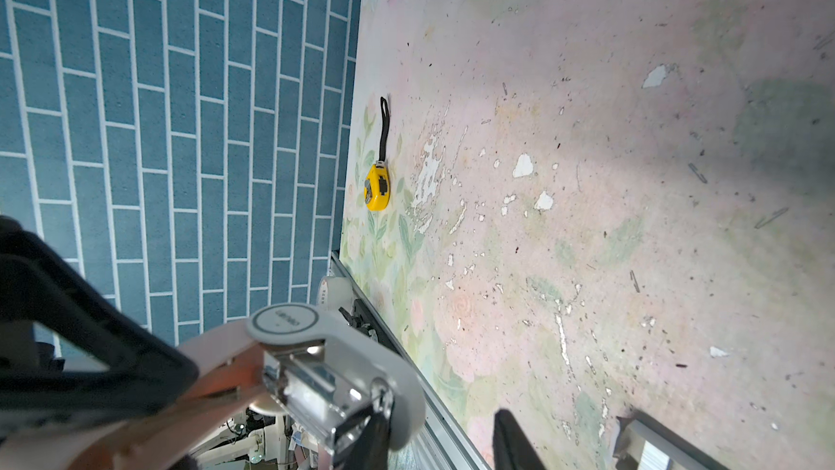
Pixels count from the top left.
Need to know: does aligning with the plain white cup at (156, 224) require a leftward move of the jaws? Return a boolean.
No plain white cup visible
